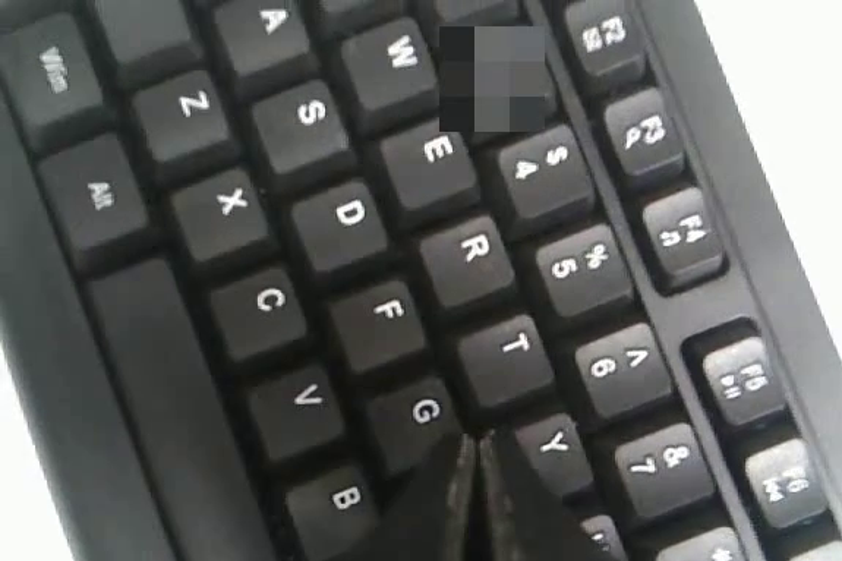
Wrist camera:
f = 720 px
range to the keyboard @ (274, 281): 0.129 meters.
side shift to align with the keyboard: Left 0.036 meters.
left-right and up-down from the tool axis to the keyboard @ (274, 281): Left 0.036 meters; up 0.035 meters.
